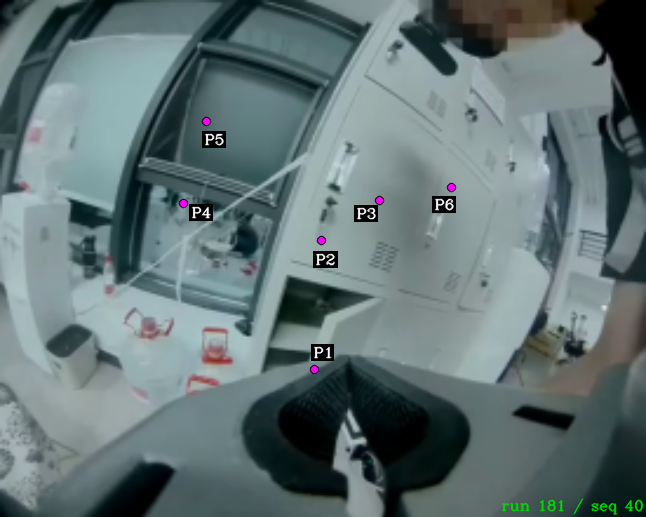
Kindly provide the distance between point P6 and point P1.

56.7 cm

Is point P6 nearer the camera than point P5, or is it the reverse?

Point P6

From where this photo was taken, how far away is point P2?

39.0 cm

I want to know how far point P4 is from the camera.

108.2 cm

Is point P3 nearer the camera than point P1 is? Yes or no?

No

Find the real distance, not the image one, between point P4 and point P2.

119.3 cm

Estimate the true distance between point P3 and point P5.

125.6 cm

